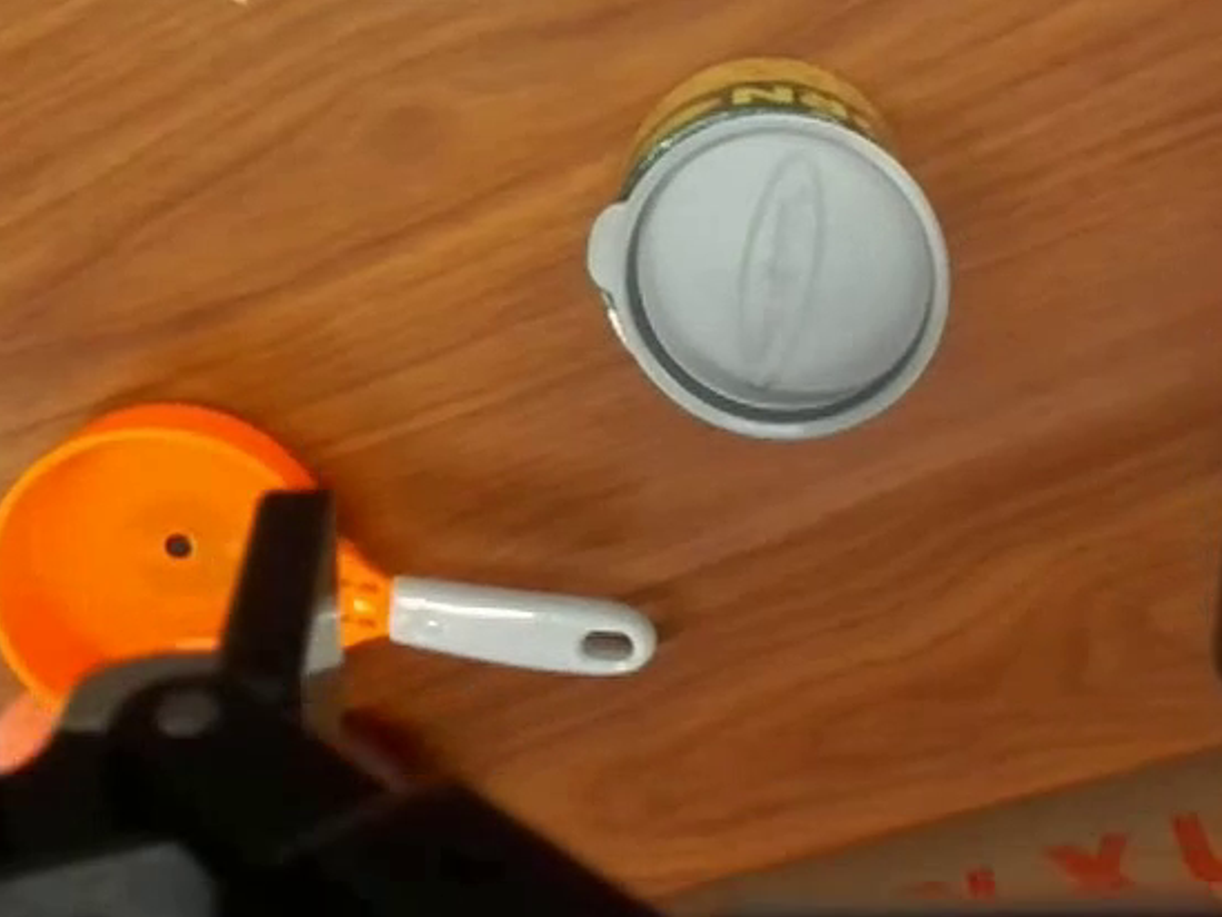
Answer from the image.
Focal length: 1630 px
<question>If I'm looking through this camera, how far away is the lid at (769,268)? Reply in plain English.</question>
<answer>318 mm or so.</answer>
<question>How wide does the hand have to open to take the lid at (769,268)? Reply in plain English.</question>
<answer>My estimate is 63 mm.</answer>
